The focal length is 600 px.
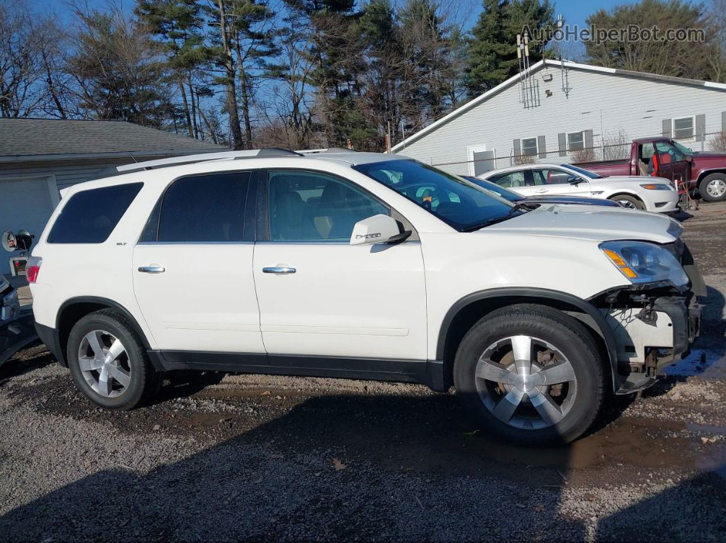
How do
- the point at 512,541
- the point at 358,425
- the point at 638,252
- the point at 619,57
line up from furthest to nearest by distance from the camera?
the point at 619,57 > the point at 358,425 > the point at 638,252 > the point at 512,541

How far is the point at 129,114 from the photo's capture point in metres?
35.5

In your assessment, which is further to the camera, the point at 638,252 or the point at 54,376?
the point at 54,376

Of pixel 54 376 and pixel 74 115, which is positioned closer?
pixel 54 376

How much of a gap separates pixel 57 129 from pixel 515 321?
1815 cm

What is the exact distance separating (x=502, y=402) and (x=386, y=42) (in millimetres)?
38964

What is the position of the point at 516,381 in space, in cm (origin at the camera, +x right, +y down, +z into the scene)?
(91, 65, 355)

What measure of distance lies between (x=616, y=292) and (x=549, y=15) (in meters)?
43.8

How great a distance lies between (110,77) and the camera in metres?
34.5

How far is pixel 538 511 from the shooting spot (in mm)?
2990

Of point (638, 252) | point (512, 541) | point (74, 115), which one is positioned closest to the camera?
point (512, 541)

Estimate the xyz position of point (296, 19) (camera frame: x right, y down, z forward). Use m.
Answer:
(-3.93, -14.94, 35.28)

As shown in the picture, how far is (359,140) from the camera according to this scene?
38.8 m

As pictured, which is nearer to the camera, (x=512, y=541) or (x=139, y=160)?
(x=512, y=541)

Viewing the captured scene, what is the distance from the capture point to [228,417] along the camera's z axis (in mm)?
4578

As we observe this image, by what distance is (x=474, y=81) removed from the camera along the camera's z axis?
41.3 m

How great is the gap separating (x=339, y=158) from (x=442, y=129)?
28.4m

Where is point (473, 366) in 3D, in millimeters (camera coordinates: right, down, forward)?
(666, 572, 3598)

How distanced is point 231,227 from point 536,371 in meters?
2.26

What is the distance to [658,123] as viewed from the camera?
25.9m

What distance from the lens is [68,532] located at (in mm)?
3211

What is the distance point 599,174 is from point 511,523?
45.1 ft

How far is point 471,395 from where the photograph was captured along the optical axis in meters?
3.65
